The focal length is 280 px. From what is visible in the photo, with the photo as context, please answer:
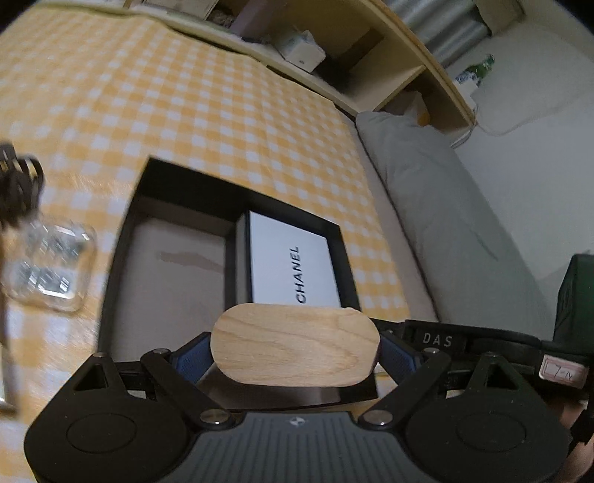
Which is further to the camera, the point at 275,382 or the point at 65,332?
the point at 65,332

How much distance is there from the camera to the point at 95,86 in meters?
0.218

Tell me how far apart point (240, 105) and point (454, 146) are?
2.582 ft

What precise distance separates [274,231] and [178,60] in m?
0.377

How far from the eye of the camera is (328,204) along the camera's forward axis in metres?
0.409

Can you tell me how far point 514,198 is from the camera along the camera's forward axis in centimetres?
62.7

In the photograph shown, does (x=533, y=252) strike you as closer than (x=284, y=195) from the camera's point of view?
No

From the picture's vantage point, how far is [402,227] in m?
0.566

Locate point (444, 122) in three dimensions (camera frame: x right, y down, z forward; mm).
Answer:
(541, -544, 804)

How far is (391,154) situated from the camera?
1.860 ft

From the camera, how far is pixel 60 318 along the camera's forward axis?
0.463ft

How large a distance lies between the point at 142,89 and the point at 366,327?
388 mm

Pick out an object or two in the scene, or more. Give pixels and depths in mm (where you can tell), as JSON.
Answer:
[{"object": "white CHANEL box", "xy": [293, 268], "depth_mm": 236}, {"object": "clear plastic case", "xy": [48, 271]}, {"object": "open black box", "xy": [114, 268], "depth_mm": 174}, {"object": "pale oval wooden block", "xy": [294, 345], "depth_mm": 129}]

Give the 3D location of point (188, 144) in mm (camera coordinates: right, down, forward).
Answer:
(-128, -151, 288)

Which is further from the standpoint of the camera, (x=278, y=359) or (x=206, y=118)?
(x=206, y=118)

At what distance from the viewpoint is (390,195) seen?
0.569 metres

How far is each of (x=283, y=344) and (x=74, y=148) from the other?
0.276m

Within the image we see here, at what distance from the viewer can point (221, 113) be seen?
344mm
